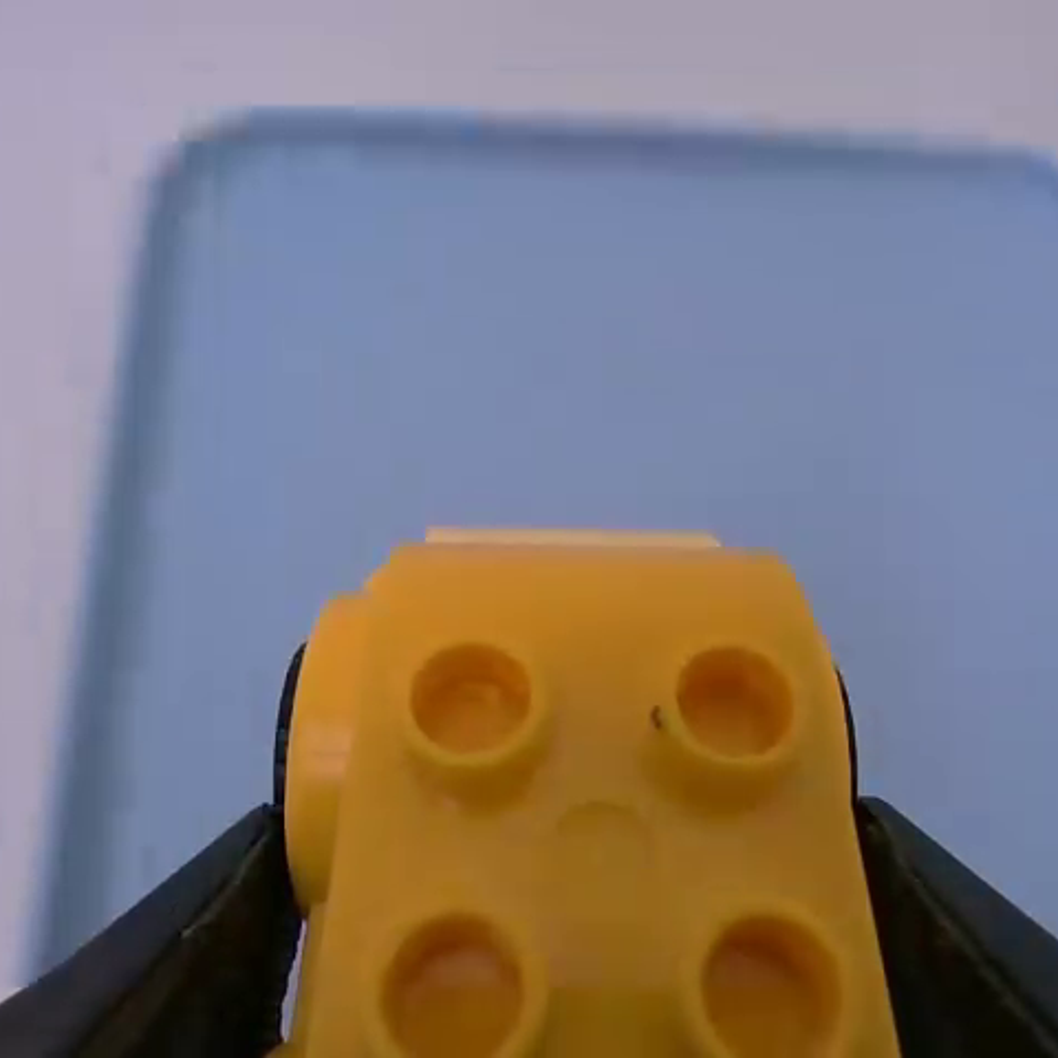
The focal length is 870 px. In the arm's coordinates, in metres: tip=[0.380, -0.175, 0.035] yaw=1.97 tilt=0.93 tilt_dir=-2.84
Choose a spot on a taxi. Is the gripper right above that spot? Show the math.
Taxi: at (598, 774)
Where the gripper would land: (575, 856)
Gap right in the image ≈ -0.001 m
Gap up in the image ≈ 0.003 m
Image right, in the arm's axes = (cos(yaw), sin(yaw)) = (cos(1.97), sin(1.97)) = (-0.389, 0.921)
Image up, in the arm's axes = (-sin(yaw), cos(yaw)) = (-0.921, -0.389)
Move = gap right × image right + gap up × image up = -0.001 × (-0.389, 0.921) + 0.003 × (-0.921, -0.389) = (-0.002, -0.002) m
Goal = tip + move = (0.380, -0.175) + (-0.002, -0.002) = (0.378, -0.177) m
Distance to move = √((-0.002)² + (-0.002)²) = 0.003 m
Lined up (within 0.02 m)? 0.003 < 0.02, so yes
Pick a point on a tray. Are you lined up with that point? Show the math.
Tray: at (613, 353)
Where the gripper would land: (575, 856)
Gap right in the image ≈ 0.019 m
Gap up in the image ≈ 0.128 m
Image right, in the arm's axes = (cos(yaw), sin(yaw)) = (cos(1.97), sin(1.97)) = (-0.389, 0.921)
Image up, in the arm's axes = (-sin(yaw), cos(yaw)) = (-0.921, -0.389)
Move = gap right × image right + gap up × image up = 0.019 × (-0.389, 0.921) + 0.128 × (-0.921, -0.389) = (-0.125, -0.032) m
Goal = tip + move = (0.380, -0.175) + (-0.125, -0.032) = (0.255, -0.207) m
Distance to move = √((-0.125)² + (-0.032)²) = 0.129 m
Lined up (within 0.02 m)? 0.129 ≥ 0.02, so no
